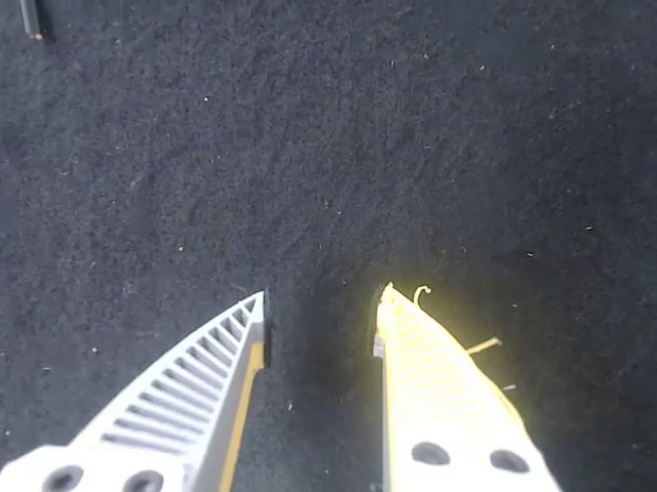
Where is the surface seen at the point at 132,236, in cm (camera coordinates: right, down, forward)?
(-6.0, -0.1, 15.4)

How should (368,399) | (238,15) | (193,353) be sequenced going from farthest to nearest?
(238,15)
(368,399)
(193,353)

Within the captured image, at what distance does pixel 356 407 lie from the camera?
141mm

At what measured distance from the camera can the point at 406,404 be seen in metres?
0.09

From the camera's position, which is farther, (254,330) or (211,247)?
(211,247)

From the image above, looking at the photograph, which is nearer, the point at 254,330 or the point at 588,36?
the point at 254,330

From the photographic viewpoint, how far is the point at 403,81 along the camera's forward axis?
15.6 centimetres

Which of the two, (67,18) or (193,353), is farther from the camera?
(67,18)

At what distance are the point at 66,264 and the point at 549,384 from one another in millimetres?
156

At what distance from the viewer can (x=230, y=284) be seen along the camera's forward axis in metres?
0.15

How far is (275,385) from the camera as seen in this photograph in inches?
5.65

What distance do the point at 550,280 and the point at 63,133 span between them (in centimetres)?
16.7

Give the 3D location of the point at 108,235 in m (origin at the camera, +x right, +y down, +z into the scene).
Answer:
(-0.069, -0.001, 0.155)

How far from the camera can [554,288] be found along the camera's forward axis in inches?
5.63

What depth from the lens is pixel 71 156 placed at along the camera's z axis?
0.16m

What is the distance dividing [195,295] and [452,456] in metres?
0.10

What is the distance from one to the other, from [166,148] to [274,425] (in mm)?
96

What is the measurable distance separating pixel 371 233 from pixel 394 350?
0.05 metres

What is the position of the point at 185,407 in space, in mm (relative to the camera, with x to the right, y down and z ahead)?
(-24, 31, 87)

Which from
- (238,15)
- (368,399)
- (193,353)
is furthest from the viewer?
(238,15)

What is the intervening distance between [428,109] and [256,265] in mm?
76

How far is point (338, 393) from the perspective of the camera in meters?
0.14

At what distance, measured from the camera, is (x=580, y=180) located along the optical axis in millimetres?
148
